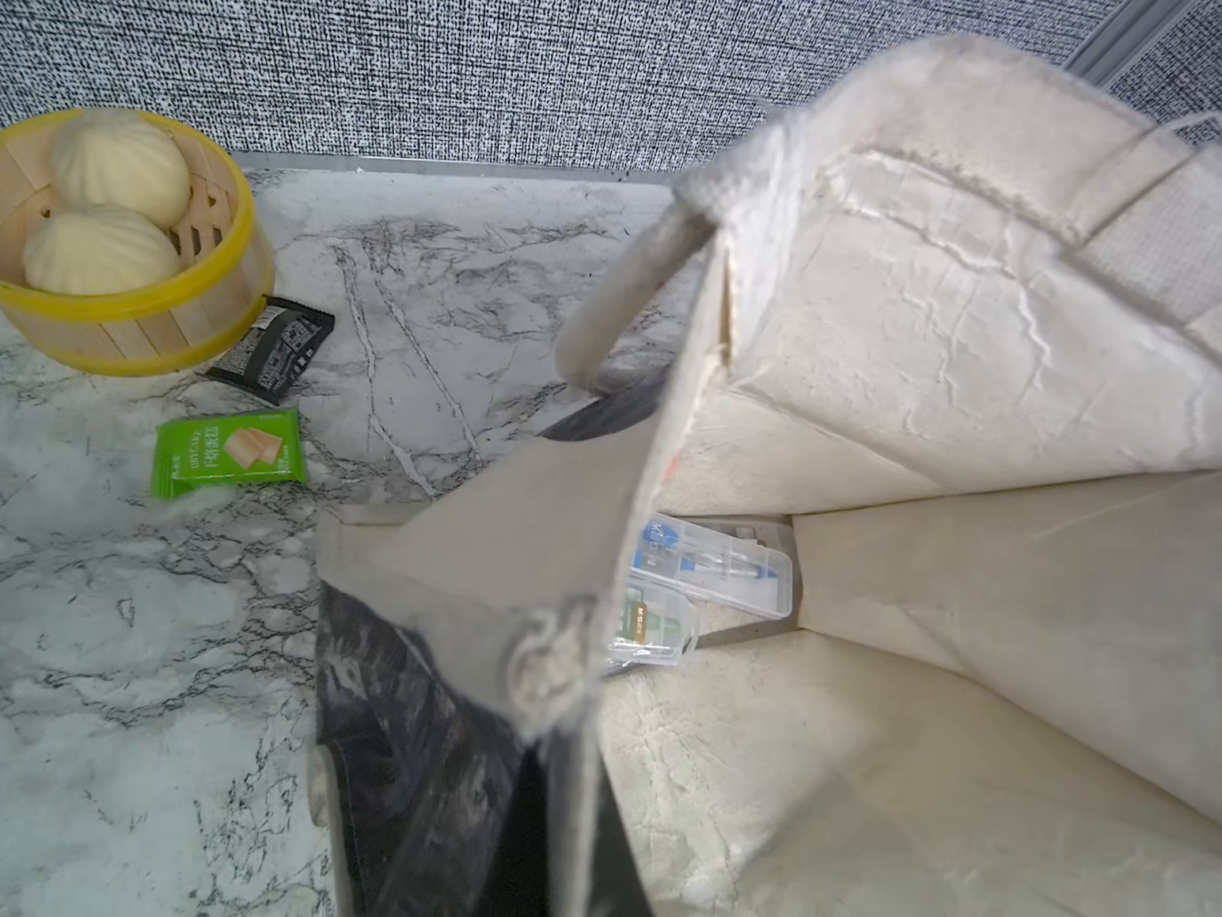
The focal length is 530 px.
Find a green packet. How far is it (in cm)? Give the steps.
Pixel: (227, 450)
Edge pixels: (221, 417), (229, 483)
Span in pixels = √((229 − 221)² + (483 − 417)²) = 66 px
True span ≈ 4.1 cm
Depth = focal length × true span / span in pixels = 530 × 4.1 / 66 = 32.9 cm
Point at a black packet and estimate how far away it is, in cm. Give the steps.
Pixel: (270, 357)
Edge pixels: (241, 388), (303, 304)
Span in pixels = √((303 − 241)² + (388 − 304)²) = 104 px
True span ≈ 6.9 cm
Depth = focal length × true span / span in pixels = 530 × 6.9 / 104 = 35.2 cm
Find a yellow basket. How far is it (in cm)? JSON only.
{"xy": [148, 331], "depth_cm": 32.1}
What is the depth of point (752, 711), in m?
0.285
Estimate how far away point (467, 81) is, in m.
0.472
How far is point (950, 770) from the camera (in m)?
0.245
